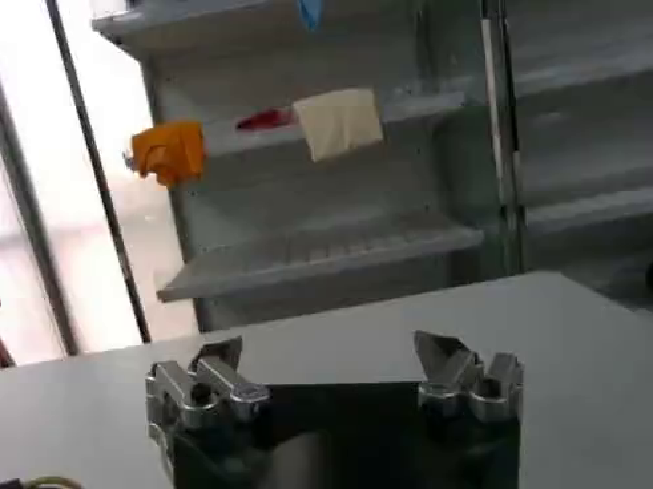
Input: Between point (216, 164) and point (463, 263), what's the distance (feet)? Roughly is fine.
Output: around 3 ft
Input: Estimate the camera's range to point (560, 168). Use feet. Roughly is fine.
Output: around 5 ft
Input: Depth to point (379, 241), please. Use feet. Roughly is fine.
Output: around 4 ft
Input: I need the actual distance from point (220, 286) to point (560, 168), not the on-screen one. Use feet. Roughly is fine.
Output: around 4 ft
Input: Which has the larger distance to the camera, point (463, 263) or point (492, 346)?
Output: point (463, 263)
